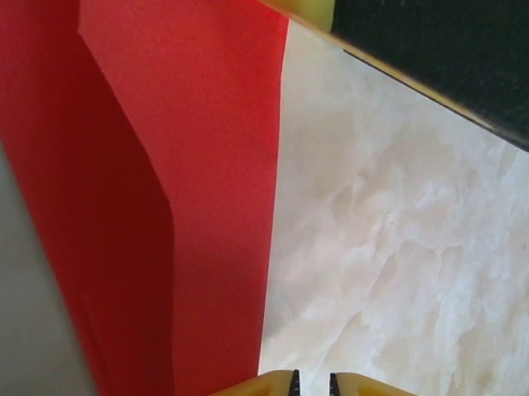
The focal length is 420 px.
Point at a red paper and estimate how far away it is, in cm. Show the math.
Position in the image: (130, 242)
Edge pixels: (26, 201), (272, 201)
Apparent span = 272 - 26 = 246 px
Real span ~ 4.9 cm
Depth = focal length * real span / apparent span = 420 * 4.9 / 246 = 8.4 cm
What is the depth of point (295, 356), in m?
0.115
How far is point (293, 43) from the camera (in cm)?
9.8
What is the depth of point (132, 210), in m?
0.077
